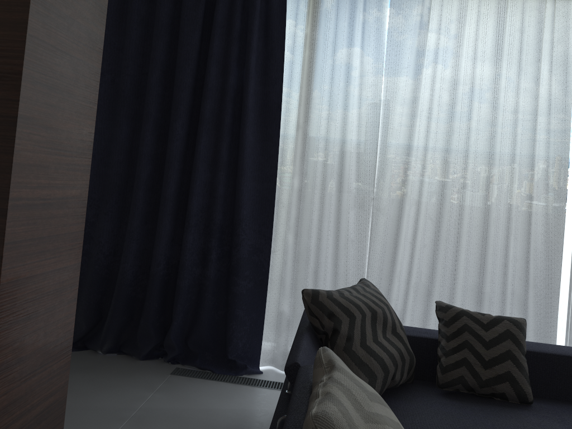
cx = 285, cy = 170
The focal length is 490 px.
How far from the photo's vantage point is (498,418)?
6.21ft

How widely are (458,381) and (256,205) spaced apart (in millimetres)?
1486

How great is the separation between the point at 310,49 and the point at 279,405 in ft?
6.92

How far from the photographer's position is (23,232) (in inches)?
61.2

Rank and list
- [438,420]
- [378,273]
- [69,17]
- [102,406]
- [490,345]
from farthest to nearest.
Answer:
[378,273] → [102,406] → [490,345] → [438,420] → [69,17]

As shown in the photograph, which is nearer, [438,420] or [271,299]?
[438,420]

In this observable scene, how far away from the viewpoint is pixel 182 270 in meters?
3.02

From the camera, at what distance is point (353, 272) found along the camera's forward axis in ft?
9.93

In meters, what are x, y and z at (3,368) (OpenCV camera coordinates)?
(-0.87, 0.61, 1.51)

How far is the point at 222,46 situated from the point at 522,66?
182 centimetres

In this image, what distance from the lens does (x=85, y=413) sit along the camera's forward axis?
2320mm

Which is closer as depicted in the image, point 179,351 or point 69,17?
point 69,17

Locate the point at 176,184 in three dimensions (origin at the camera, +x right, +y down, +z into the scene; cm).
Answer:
(-68, 8, 309)

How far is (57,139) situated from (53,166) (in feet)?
0.31

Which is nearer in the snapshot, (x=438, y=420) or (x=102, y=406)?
(x=438, y=420)

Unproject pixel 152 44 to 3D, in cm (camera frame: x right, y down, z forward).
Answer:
(-85, -79, 312)

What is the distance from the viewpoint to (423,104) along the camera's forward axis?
3.05 metres

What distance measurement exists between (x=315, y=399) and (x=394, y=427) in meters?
0.21

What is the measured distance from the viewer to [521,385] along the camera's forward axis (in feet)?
6.81

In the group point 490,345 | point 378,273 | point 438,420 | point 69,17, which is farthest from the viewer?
point 378,273

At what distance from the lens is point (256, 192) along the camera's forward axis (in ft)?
10.0

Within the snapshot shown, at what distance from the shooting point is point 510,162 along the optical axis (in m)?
2.93

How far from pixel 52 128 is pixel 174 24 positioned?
173cm
